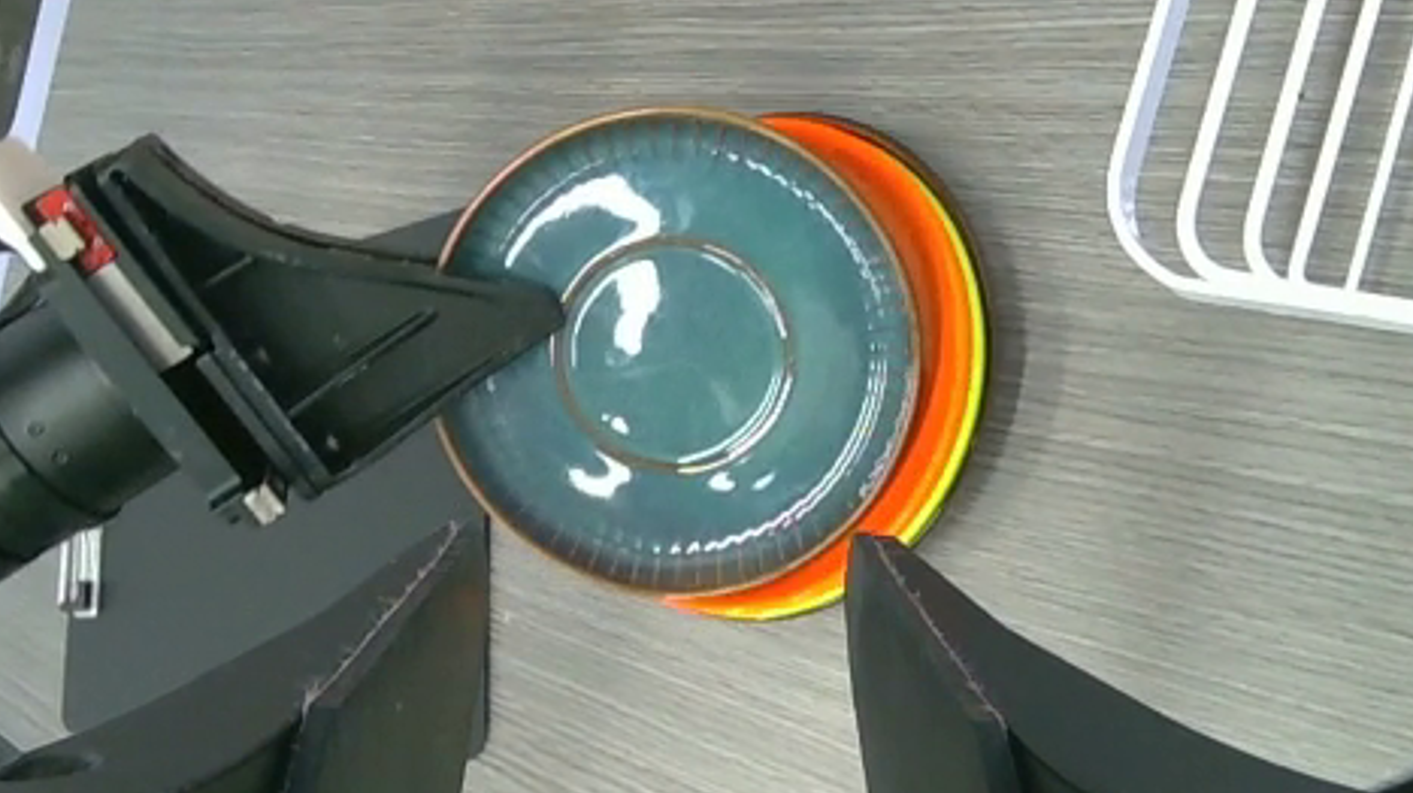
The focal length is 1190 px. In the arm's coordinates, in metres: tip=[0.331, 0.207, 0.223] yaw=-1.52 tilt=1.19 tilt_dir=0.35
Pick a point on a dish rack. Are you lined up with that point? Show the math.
Dish rack: pixel (1381, 119)
Spot straight below the gripper: (1131, 620)
Gap right in the image ≈ 0.072 m
Gap up in the image ≈ 0.120 m
Image right, in the arm's axes = (cos(yaw), sin(yaw)) = (cos(-1.52), sin(-1.52)) = (0.051, -0.999)
Image up, in the arm's axes = (-sin(yaw), cos(yaw)) = (0.999, 0.051)
Move = gap right × image right + gap up × image up = 0.072 × (0.051, -0.999) + 0.120 × (0.999, 0.051) = (0.124, -0.066) m
Goal = tip + move = (0.331, 0.207) + (0.124, -0.066) = (0.455, 0.141) m
Length of the move = √(0.124² + (-0.066)²) = 0.140 m
Lined up (within 0.02 m)? 0.140 ≥ 0.02, so no
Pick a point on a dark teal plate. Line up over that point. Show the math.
Dark teal plate: pixel (715, 413)
Spot straight below the gripper: (1131, 620)
Gap right in the image ≈ -0.089 m
Gap up in the image ≈ 0.056 m
Image right, in the arm's axes = (cos(yaw), sin(yaw)) = (cos(-1.52), sin(-1.52)) = (0.051, -0.999)
Image up, in the arm's axes = (-sin(yaw), cos(yaw)) = (0.999, 0.051)
Move = gap right × image right + gap up × image up = -0.089 × (0.051, -0.999) + 0.056 × (0.999, 0.051) = (0.051, 0.092) m
Goal = tip + move = (0.331, 0.207) + (0.051, 0.092) = (0.382, 0.299) m
Length of the move = √(0.051² + 0.092²) = 0.105 m
Already lined up (within 0.02 m)? 0.105 ≥ 0.02, so no
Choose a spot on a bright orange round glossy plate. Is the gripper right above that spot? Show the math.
Bright orange round glossy plate: pixel (951, 301)
Spot straight below the gripper: (1131, 620)
Gap right in the image ≈ -0.033 m
Gap up in the image ≈ 0.086 m
Image right, in the arm's axes = (cos(yaw), sin(yaw)) = (cos(-1.52), sin(-1.52)) = (0.051, -0.999)
Image up, in the arm's axes = (-sin(yaw), cos(yaw)) = (0.999, 0.051)
Move = gap right × image right + gap up × image up = -0.033 × (0.051, -0.999) + 0.086 × (0.999, 0.051) = (0.084, 0.037) m
Goal = tip + move = (0.331, 0.207) + (0.084, 0.037) = (0.415, 0.244) m
Length of the move = √(0.084² + 0.037²) = 0.092 m
Lined up (within 0.02 m)? 0.092 ≥ 0.02, so no
